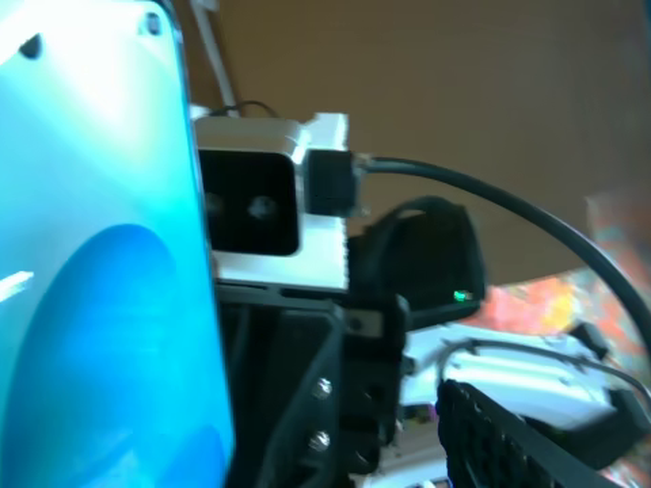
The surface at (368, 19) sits 83.9 cm from the camera.
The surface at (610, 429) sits 33.7 cm from the camera.
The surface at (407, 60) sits 85.7 cm from the camera.
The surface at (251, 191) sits 13.8 cm from the camera.
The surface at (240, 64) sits 86.7 cm from the camera.
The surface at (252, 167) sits 13.2 cm from the camera.
